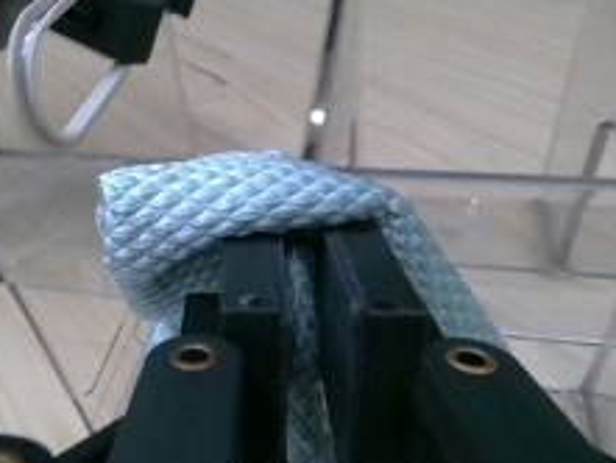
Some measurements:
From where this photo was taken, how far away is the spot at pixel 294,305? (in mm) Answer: about 93 millimetres
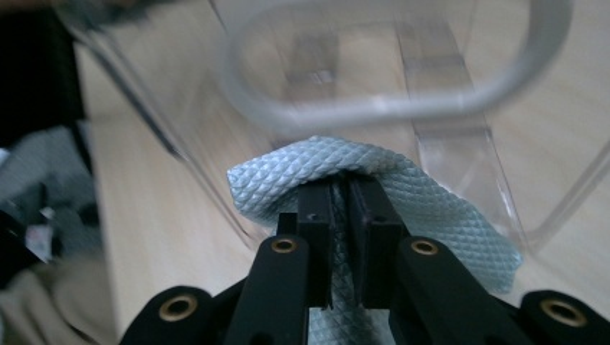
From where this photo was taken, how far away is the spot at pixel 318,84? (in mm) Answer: about 267 millimetres
